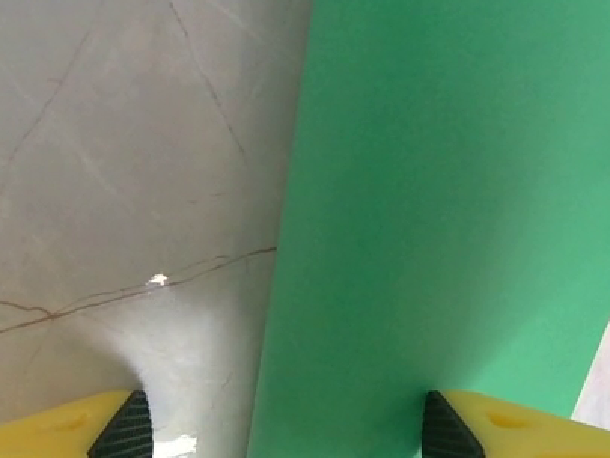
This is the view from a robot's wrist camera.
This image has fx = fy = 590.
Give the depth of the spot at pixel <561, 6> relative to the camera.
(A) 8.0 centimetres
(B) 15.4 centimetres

(A) 8.0 centimetres

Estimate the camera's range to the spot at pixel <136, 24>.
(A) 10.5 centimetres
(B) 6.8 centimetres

(B) 6.8 centimetres

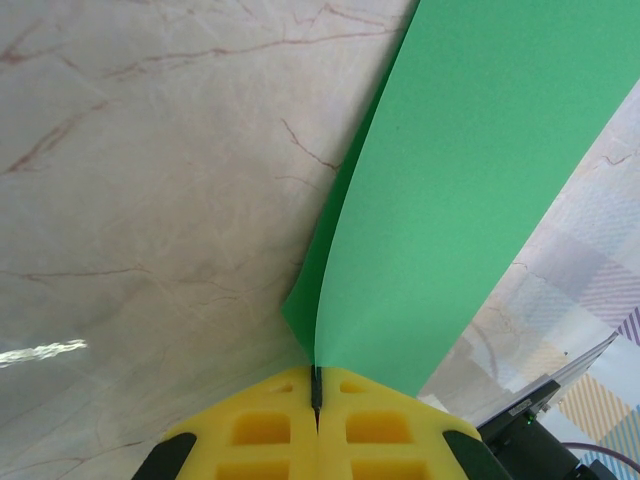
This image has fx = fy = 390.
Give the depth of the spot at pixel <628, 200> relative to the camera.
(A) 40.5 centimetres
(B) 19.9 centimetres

(B) 19.9 centimetres

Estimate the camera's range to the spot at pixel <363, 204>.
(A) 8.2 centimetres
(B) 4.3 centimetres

(A) 8.2 centimetres

